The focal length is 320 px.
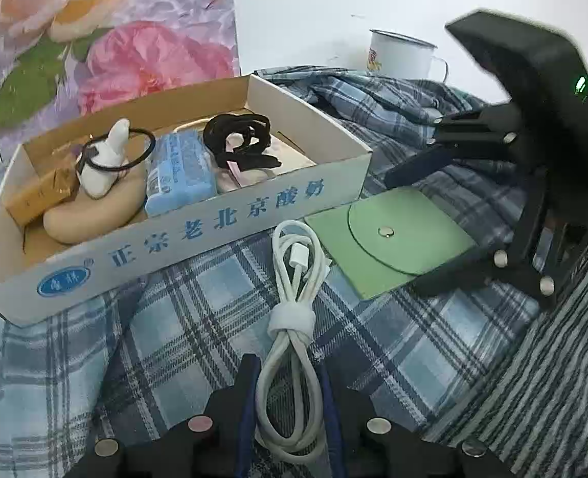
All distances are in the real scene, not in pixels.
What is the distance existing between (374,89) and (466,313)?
267 mm

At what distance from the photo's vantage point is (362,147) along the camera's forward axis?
0.651ft

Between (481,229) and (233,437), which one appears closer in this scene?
(233,437)

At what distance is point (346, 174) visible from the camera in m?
0.193

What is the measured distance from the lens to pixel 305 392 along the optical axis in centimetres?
11.4

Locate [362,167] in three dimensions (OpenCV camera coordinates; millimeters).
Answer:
(44, -47, 196)

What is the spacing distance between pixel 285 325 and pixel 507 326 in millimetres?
130

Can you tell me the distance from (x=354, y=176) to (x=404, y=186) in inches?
2.28

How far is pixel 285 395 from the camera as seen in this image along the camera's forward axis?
0.391 feet

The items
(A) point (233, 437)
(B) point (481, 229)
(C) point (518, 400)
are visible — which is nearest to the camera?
(A) point (233, 437)

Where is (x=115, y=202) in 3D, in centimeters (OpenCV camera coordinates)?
(-11.3, -2.7, 17.8)

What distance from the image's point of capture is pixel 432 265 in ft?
0.572

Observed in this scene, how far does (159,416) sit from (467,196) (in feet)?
0.877

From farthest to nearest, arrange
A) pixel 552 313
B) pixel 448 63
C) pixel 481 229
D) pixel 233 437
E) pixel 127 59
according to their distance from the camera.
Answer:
pixel 448 63
pixel 127 59
pixel 481 229
pixel 552 313
pixel 233 437

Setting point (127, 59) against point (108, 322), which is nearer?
point (108, 322)

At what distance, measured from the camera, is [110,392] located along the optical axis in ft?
0.367

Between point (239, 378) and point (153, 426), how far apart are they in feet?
0.172

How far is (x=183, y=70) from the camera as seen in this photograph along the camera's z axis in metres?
0.305

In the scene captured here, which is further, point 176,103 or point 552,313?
point 176,103

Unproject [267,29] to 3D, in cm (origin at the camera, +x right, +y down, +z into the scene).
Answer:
(-3.8, -31.4, 39.3)

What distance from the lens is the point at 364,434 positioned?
0.223 feet

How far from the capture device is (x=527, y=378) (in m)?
0.119

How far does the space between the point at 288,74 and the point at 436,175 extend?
200 millimetres
